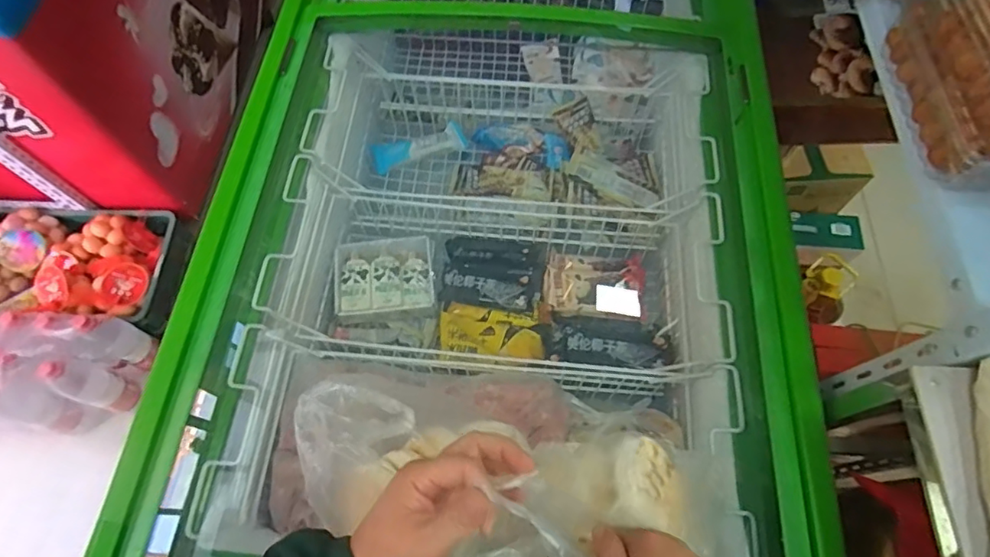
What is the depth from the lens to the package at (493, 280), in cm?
100.5
